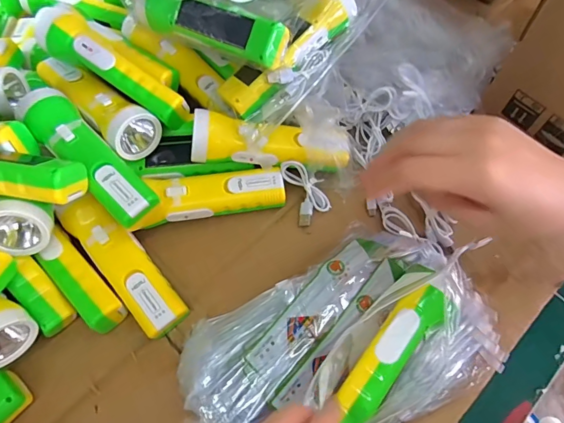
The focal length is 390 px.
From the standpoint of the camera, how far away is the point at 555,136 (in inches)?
15.56

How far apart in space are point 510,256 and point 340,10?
0.31 meters

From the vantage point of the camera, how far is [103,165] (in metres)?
0.37

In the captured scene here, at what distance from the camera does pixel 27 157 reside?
372 mm

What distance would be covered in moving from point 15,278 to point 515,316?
47.3 cm

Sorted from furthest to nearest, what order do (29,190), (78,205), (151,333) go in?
(78,205) → (151,333) → (29,190)

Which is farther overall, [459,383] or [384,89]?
[384,89]

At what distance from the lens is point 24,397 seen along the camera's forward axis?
13.99 inches

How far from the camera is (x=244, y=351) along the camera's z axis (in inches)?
13.59

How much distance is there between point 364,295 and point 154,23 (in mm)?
356

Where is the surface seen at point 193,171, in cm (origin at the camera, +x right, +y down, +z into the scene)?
(-9.7, -4.4, 42.9)

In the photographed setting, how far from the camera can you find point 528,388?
1.172 feet

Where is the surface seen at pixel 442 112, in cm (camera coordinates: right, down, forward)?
(17.7, -10.9, 42.3)

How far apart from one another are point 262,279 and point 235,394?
0.11 m

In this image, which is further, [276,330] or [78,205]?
[78,205]

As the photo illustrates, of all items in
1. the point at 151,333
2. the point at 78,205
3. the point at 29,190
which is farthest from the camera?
the point at 78,205

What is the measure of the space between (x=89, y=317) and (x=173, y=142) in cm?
19.6

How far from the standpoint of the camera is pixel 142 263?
1.246 feet

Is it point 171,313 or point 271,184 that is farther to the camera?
point 271,184

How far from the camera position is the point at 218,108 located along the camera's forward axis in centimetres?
45.3

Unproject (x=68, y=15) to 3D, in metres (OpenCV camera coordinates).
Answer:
(-0.222, -0.204, 0.412)

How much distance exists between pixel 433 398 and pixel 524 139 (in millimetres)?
234

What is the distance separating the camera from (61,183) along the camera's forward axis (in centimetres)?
32.6
